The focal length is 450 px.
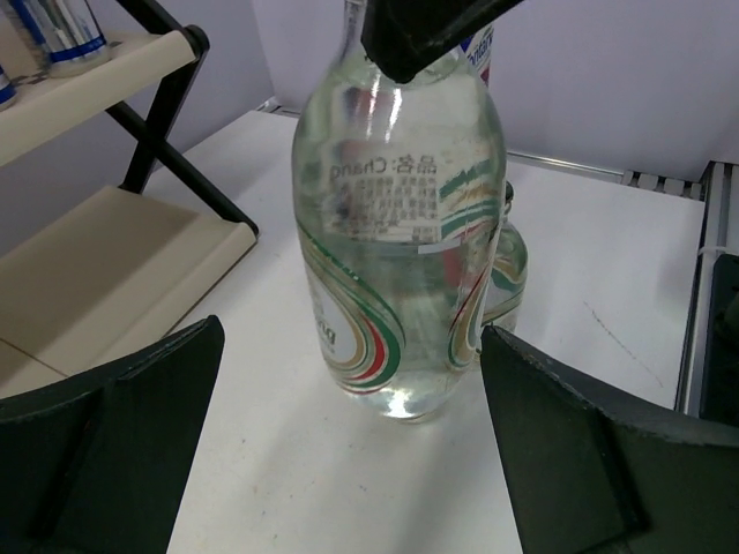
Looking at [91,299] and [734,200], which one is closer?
[91,299]

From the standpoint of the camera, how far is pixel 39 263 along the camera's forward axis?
0.50 meters

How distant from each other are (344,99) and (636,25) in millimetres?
564

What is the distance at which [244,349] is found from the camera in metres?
0.42

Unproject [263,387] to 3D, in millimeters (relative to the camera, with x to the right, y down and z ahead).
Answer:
(-90, 93, 392)

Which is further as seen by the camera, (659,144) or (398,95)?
(659,144)

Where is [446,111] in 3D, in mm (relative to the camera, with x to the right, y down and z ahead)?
(19, -40, 106)

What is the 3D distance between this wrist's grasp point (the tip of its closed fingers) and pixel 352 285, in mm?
27

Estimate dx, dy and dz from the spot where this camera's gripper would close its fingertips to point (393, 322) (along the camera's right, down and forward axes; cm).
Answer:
(1.3, -0.5, -1.5)

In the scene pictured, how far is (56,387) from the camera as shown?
8.9 centimetres

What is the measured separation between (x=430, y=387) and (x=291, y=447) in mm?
227

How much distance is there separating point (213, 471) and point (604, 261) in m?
0.41

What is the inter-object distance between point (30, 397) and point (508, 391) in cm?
10.7

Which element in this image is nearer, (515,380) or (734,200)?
(515,380)

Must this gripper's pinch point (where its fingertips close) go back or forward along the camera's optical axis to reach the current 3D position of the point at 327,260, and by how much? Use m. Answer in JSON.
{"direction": "back", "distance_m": 0.024}

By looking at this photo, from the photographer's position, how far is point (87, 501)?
8.0cm

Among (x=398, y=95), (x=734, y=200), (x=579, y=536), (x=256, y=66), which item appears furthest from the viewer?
(x=256, y=66)

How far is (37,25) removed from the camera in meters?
0.31

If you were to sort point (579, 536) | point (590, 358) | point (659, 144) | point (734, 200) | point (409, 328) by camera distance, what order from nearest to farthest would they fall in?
point (579, 536), point (409, 328), point (590, 358), point (734, 200), point (659, 144)

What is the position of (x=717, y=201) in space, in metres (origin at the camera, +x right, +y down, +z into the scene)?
(0.397, -0.089, 0.508)

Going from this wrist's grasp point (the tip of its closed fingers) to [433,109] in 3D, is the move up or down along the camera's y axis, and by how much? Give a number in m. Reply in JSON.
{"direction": "up", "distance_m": 0.058}

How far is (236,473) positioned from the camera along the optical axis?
13.39 inches

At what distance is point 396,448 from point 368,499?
0.138 ft

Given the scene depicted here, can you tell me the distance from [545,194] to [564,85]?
15.9cm

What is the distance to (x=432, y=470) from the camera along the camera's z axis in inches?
12.94

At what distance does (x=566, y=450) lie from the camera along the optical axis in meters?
0.09

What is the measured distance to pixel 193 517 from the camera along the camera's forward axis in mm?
320
